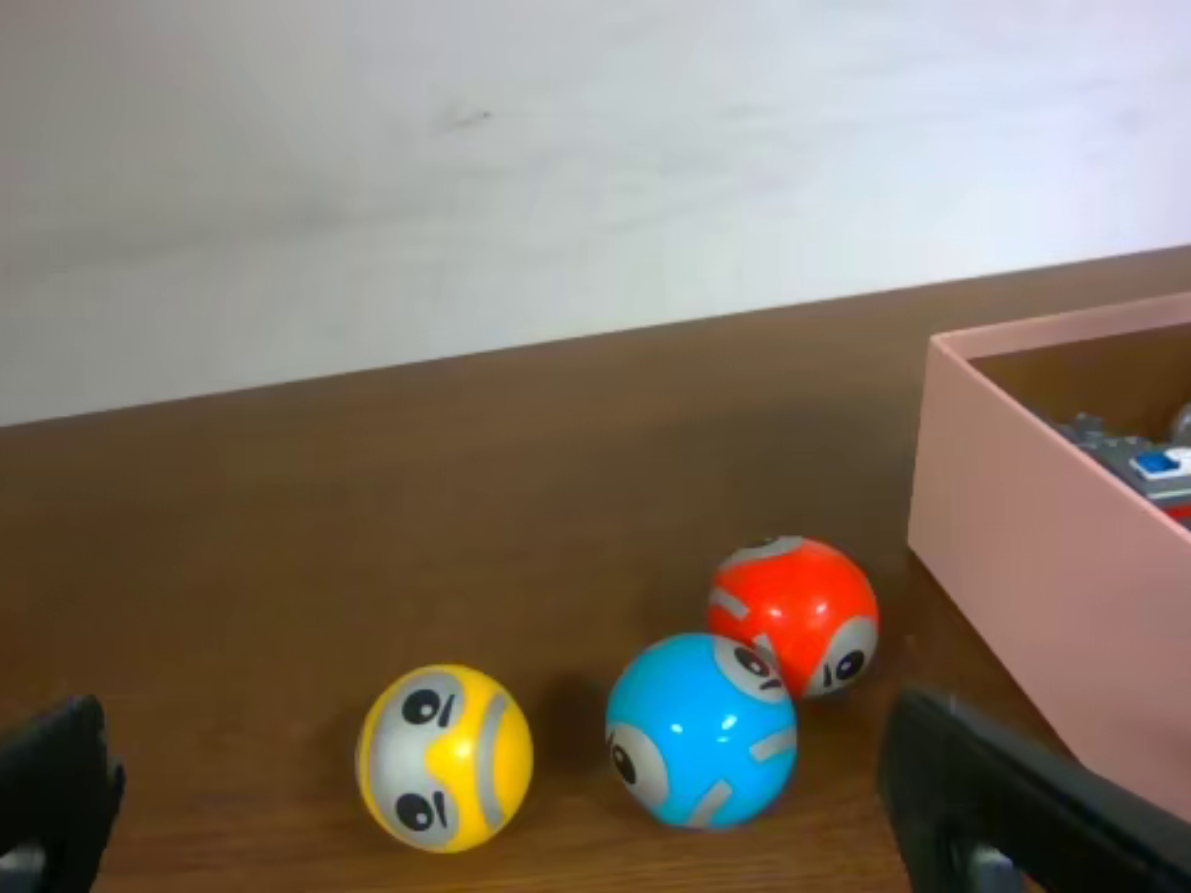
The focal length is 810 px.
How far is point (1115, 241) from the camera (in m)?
0.587
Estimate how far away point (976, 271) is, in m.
0.599
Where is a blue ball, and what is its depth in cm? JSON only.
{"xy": [698, 733], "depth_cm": 23.3}
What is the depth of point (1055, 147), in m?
0.554
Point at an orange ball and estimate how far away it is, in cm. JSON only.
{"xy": [792, 604], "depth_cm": 27.2}
